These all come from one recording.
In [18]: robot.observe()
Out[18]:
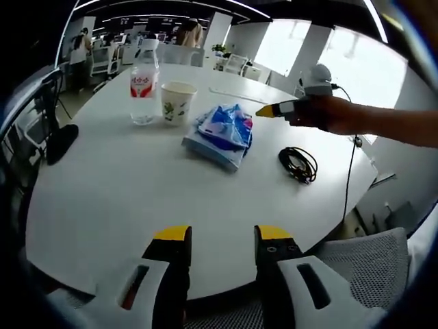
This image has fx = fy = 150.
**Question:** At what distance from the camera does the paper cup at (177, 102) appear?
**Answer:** 0.242 m

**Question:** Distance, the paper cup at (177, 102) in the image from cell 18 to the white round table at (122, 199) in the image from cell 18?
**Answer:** 0.188 m

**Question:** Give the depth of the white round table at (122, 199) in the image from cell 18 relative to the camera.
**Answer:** 0.149 m

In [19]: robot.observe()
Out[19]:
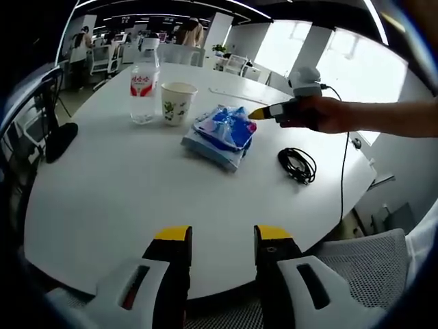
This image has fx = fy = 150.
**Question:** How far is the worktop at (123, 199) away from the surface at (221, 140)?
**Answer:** 0.183 m

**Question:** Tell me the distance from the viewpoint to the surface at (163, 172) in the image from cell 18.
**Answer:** 0.200 m

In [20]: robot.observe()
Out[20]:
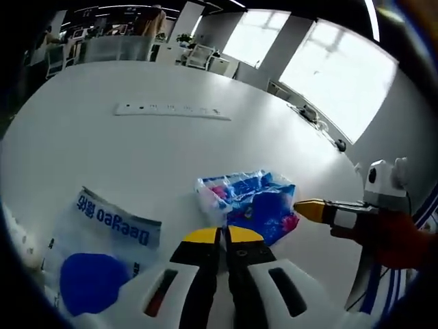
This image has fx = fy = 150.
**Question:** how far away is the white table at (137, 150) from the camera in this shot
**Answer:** 0.187 m

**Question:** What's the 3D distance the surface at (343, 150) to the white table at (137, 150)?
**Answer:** 1.595 m

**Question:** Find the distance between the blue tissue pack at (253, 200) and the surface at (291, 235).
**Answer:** 0.110 m

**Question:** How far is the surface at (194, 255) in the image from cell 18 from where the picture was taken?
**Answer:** 0.135 m

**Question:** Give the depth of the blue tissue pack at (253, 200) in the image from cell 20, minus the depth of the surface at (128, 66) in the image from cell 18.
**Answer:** -2.712 m

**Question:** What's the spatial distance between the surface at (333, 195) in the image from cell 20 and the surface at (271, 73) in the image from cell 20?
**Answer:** 2.807 m

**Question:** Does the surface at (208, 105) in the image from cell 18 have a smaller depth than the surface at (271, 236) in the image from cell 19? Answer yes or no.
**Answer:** No

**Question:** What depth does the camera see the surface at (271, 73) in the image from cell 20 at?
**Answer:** 2.345 m

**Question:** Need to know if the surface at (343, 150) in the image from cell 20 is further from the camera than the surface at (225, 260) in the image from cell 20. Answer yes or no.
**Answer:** Yes

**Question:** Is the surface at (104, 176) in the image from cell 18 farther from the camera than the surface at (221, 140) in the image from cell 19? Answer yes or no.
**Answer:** No

